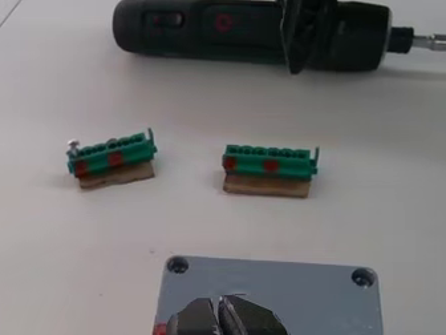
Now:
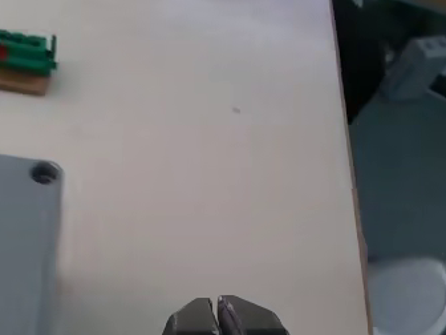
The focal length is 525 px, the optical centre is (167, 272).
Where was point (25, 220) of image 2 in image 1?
[357, 321]
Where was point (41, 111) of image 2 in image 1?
[308, 211]
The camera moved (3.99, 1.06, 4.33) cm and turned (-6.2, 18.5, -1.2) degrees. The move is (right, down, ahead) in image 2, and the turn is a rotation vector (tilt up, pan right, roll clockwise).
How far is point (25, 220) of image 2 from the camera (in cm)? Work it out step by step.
In image 1: (357, 321)
Lens distortion: small
Without the rotation = (357, 321) rotated by (6.2, -18.5, 1.2) degrees = (179, 264)
Disparity in x = 179 − 25 = 154 px
Pixels from centre = 179 − 167 = 12 px
Depth = (focal length × move right − pixels from centre × move ahead) / disparity = (525 × 3.99 − 12 × 4.33) / 154 = (2094.75 − 51.96) / 154 = 2042.79 / 154 = 13.3 cm
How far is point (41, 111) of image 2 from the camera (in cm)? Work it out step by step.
In image 1: (308, 211)
Lens distortion: small
Without the rotation = (308, 211) rotated by (6.2, -18.5, 1.2) degrees = (138, 156)
Disparity in x = 138 − 41 = 97 px
Pixels from centre = 138 − 167 = -29 px
Depth = (focal length × move right − pixels from centre × move ahead) / disparity = (525 × 3.99 − (-29) × 4.33) / 97 = (2094.75 − (-125.57)) / 97 = 2220.32 / 97 = 22.9 cm
